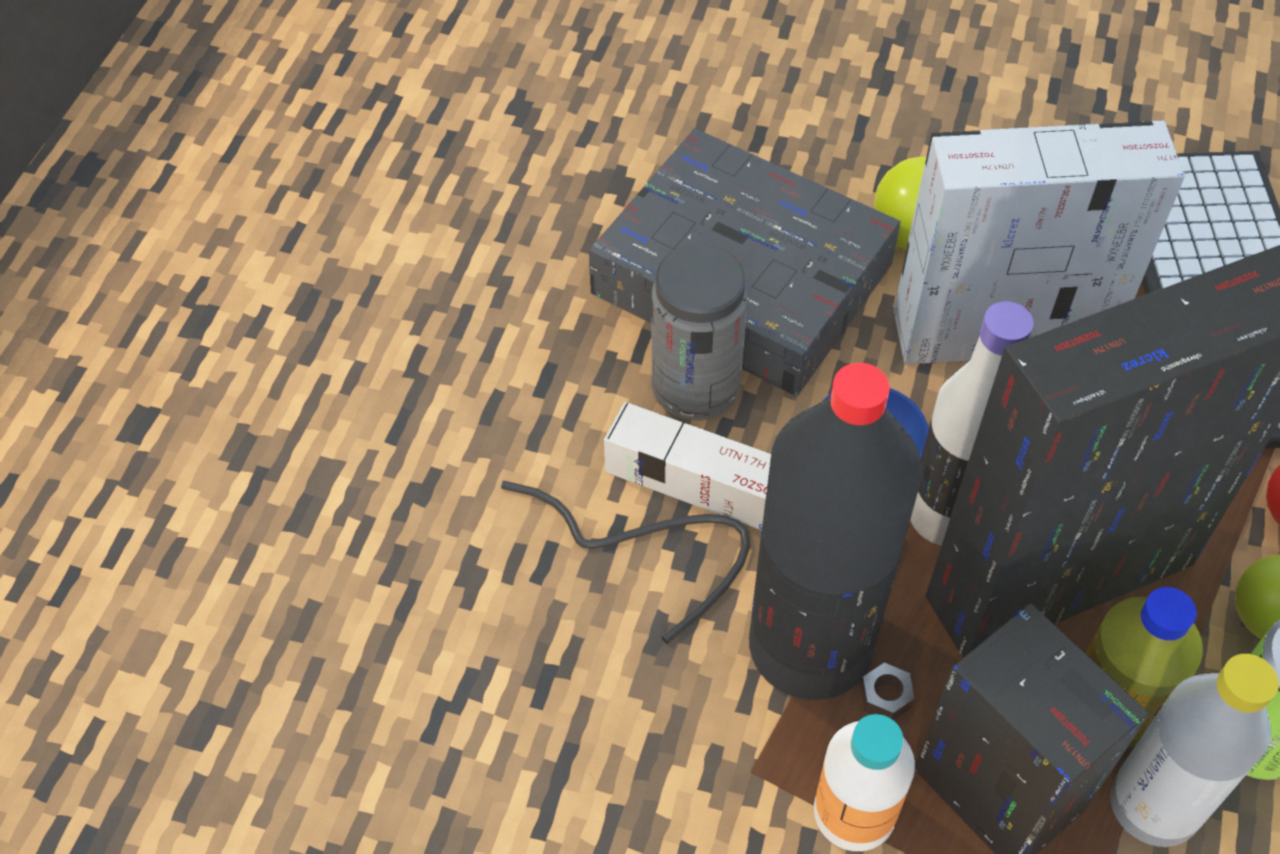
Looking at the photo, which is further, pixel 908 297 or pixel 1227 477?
pixel 908 297

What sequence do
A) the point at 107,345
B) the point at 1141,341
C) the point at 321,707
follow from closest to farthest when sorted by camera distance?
the point at 1141,341, the point at 321,707, the point at 107,345

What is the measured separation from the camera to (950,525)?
1.01 m

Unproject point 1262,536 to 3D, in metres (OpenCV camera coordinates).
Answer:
(0.460, 0.081, 1.129)

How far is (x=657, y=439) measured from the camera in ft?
3.69

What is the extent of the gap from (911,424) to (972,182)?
203mm

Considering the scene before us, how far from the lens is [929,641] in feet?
3.54

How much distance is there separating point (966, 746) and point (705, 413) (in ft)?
1.14

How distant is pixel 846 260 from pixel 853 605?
361 millimetres

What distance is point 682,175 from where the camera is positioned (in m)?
1.26

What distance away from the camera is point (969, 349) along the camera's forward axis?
47.42 inches

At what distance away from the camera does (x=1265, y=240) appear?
1.26 meters

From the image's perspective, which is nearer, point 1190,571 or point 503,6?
point 1190,571

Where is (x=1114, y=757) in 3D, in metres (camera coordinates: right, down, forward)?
(0.283, 0.197, 0.910)

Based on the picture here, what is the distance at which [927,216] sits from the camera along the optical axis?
3.629 feet

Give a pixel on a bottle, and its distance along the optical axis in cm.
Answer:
[863, 783], 91.9 cm

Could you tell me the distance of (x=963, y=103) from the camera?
4.539ft

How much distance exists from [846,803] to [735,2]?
2.710ft
